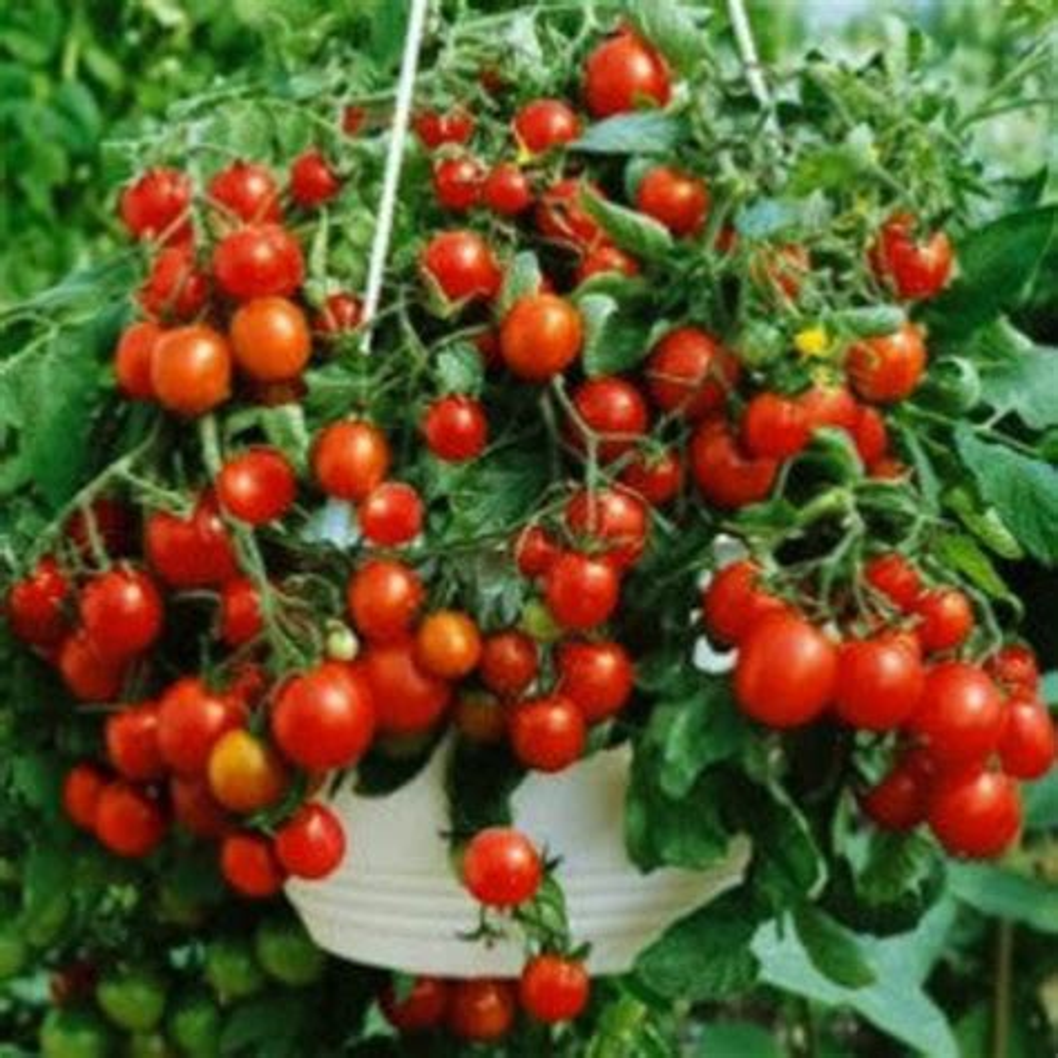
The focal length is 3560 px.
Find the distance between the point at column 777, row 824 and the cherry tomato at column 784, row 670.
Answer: 0.4 ft
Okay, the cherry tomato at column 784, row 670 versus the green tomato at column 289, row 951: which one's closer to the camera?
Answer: the cherry tomato
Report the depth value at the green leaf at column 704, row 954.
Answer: 4.2 ft
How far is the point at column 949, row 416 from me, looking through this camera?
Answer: 4.4 ft
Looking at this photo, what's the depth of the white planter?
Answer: 4.3 ft
